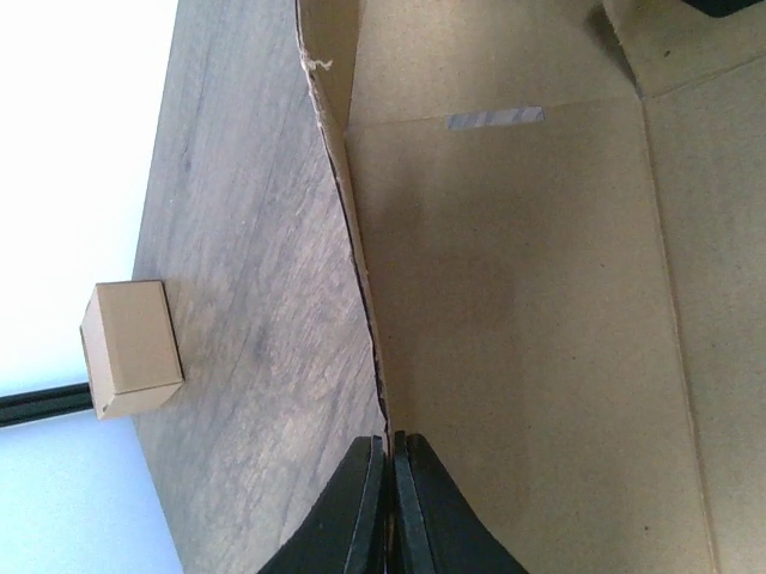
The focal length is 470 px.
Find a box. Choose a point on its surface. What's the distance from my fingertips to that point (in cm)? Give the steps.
Where the fingertips would meet: at (390, 461), depth: about 9.5 cm
Box: at (128, 343), depth: about 43.7 cm
Ahead = object depth - fingertip depth = 43.7 - 9.5 = 34.2 cm
Right of the fingertips: about -24.4 cm
Down from the fingertips: about 1.5 cm
Straight-line distance = sqrt(ahead^2 + right^2 + down^2) = sqrt(34.2^2 + (-24.4)^2 + 1.5^2) = 42.0 cm
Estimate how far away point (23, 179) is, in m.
0.459
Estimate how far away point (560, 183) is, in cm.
14.1
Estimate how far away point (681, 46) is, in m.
0.132
